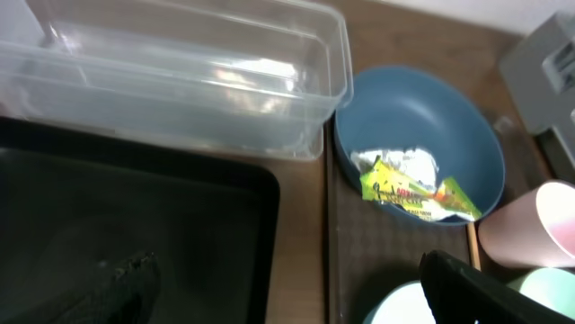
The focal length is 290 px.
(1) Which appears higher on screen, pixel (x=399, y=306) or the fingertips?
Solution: The fingertips.
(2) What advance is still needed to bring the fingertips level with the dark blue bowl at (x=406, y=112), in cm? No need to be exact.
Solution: 30cm.
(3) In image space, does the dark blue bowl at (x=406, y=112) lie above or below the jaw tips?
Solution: Above.
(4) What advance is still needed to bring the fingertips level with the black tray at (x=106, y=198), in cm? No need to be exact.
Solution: 15cm.
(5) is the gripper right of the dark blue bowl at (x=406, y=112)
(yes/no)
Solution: No.
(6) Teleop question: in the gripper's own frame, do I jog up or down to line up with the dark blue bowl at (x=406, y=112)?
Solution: Down.
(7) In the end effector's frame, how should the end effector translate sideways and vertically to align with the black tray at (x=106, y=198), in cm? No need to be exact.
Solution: 16cm left, then 7cm down.
